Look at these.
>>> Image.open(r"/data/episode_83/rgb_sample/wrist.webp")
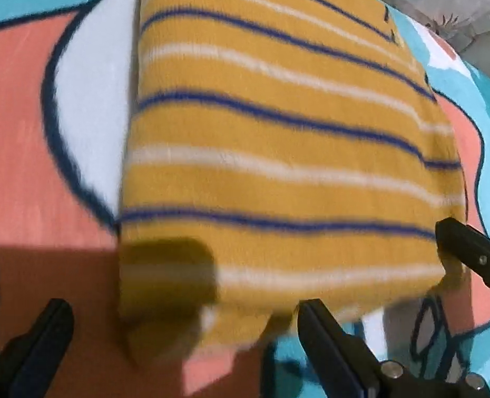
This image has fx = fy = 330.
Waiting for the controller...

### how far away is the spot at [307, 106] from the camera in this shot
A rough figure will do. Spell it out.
fifteen centimetres

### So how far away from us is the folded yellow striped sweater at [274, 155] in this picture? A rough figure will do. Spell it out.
thirteen centimetres

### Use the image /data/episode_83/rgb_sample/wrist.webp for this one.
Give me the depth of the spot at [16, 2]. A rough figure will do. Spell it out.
fifteen centimetres

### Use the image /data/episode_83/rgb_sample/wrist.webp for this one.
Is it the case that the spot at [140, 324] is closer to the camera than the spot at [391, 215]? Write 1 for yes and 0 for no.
1

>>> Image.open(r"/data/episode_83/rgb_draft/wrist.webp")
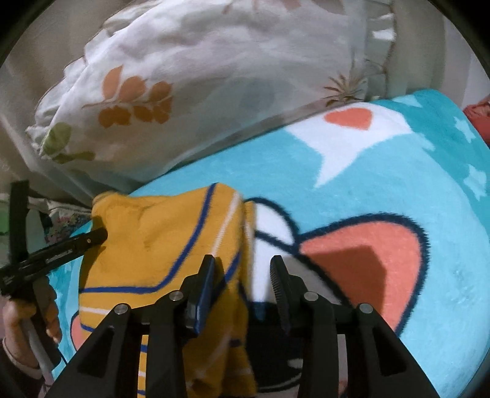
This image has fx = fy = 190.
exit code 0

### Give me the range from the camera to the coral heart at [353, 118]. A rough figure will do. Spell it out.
seventeen centimetres

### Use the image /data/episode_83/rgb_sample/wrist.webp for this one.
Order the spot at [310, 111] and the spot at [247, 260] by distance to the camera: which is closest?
the spot at [247, 260]

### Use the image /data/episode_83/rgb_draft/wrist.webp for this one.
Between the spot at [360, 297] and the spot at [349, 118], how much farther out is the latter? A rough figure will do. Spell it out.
six centimetres

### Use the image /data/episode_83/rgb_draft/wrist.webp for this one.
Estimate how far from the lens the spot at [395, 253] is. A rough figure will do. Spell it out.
ten centimetres

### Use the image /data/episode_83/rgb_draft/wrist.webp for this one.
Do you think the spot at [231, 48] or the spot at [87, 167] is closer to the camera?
the spot at [231, 48]

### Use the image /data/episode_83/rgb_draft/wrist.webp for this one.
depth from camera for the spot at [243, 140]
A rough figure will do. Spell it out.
twenty centimetres

